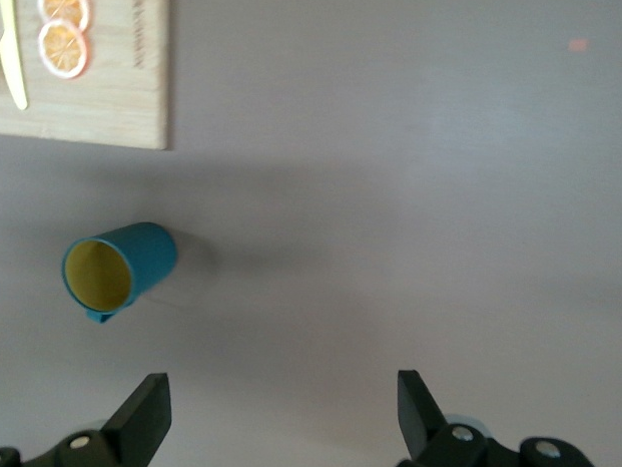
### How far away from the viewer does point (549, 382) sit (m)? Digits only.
0.432

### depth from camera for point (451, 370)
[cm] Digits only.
44.7

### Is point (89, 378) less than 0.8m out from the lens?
yes

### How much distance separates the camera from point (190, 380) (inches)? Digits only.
19.9

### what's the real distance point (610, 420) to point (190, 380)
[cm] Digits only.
50.0

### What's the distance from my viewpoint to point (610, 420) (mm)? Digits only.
430

